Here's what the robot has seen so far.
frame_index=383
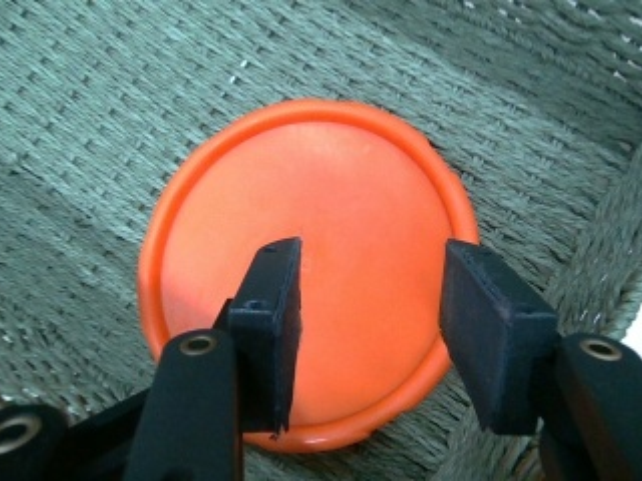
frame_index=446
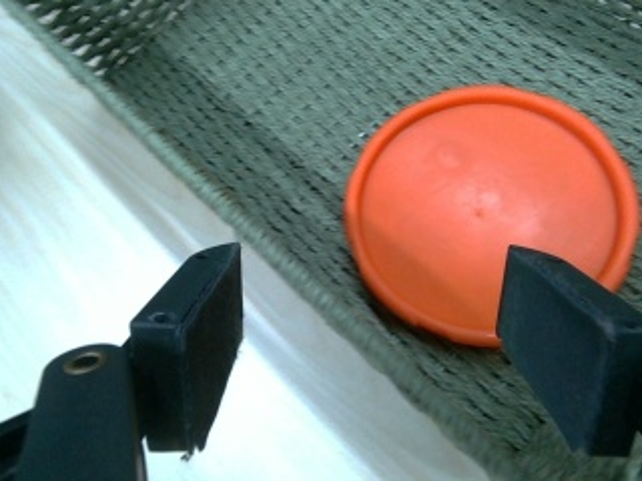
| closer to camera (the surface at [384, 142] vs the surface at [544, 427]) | The surface at [544, 427]. |
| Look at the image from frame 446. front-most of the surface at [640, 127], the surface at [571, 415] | The surface at [571, 415]. |
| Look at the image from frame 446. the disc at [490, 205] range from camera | 23.5 cm. |
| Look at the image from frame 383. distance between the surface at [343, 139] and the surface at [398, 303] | 7.8 cm. |
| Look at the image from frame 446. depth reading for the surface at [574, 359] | 7.3 cm. |
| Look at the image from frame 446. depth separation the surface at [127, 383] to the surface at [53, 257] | 24.7 cm. |
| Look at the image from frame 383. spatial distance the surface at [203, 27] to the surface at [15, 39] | 10.9 cm. |
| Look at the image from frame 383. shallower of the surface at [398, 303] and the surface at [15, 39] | The surface at [398, 303]. |
